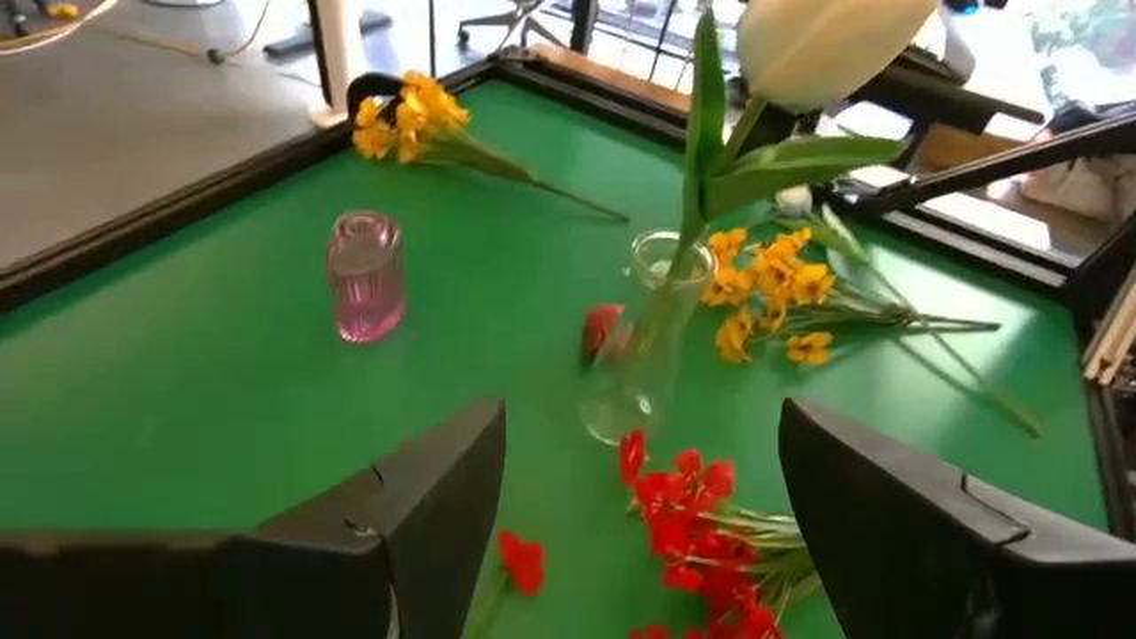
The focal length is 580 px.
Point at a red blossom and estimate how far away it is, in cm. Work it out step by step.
Location: (522, 552)
Opposite edges: (520, 541), (523, 594)
Size in the image = √((523 - 520)² + (594 - 541)²) = 53 px
True size ≈ 3.0 cm
Depth = focal length × true size / size in the image = 580 × 3.0 / 53 = 32.8 cm
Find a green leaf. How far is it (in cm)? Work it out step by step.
Location: (806, 160)
Opposite edges: (706, 192), (873, 138)
Size in the image = √((873 - 706)² + (192 - 138)²) = 176 px
True size ≈ 5.6 cm
Depth = focal length × true size / size in the image = 580 × 5.6 / 176 = 18.5 cm
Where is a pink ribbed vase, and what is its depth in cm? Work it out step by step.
Location: (364, 247)
Opposite edges: (361, 212), (370, 342)
Size in the image = √((370 - 361)² + (342 - 212)²) = 130 px
True size ≈ 9.4 cm
Depth = focal length × true size / size in the image = 580 × 9.4 / 130 = 41.9 cm
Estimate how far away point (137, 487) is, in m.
0.325
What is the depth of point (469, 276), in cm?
49.1
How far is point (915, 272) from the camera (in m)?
0.598
